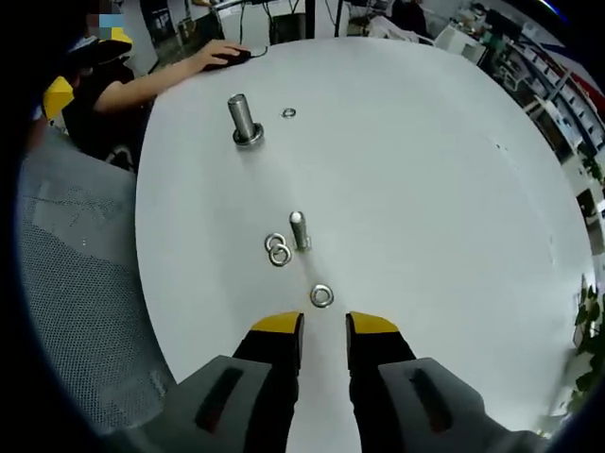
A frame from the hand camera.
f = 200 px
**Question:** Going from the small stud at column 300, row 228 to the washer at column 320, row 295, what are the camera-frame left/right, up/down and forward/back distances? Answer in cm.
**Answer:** right 1.4, then down 5.6, then forward 3.7

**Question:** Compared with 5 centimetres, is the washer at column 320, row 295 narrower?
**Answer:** yes

